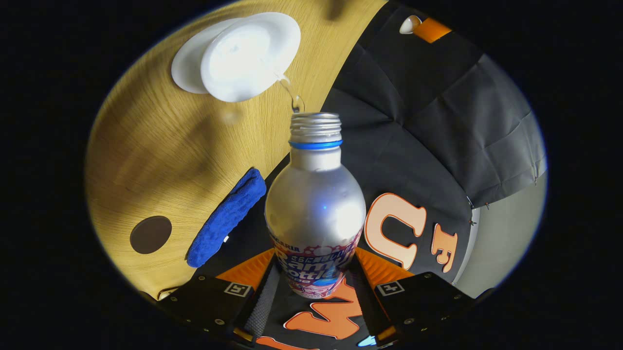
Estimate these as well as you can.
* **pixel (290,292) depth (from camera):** 28.0 cm
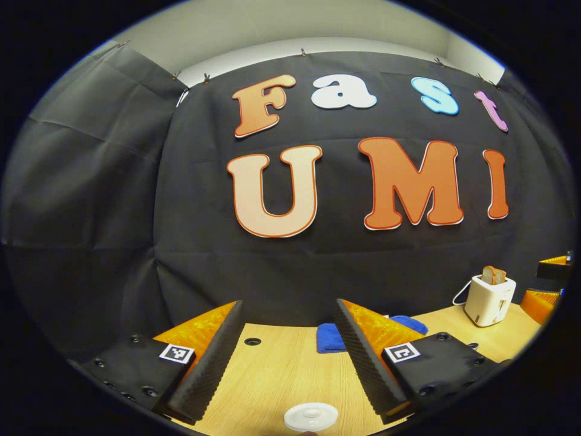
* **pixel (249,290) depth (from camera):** 63.4 cm
